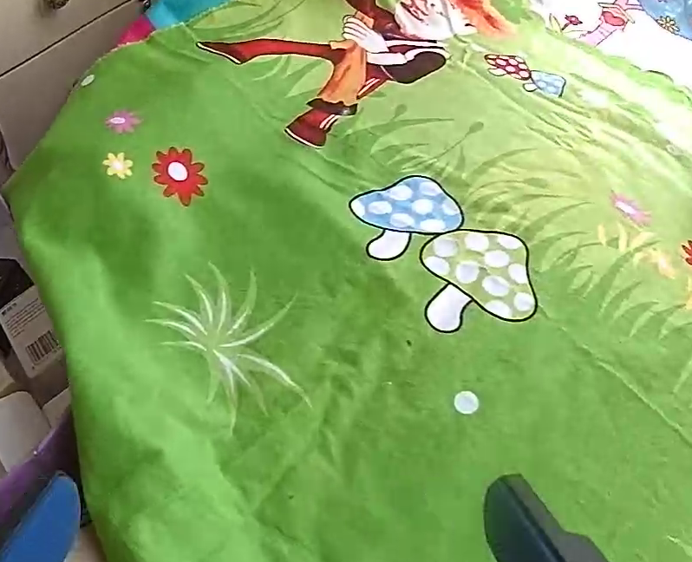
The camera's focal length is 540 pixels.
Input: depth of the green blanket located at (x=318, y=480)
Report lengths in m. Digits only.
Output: 0.181
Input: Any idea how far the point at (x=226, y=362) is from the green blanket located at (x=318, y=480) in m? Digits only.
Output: 0.061
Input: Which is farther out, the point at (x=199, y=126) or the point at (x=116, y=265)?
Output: point at (x=199, y=126)
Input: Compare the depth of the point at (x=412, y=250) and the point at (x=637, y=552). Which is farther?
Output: point at (x=412, y=250)
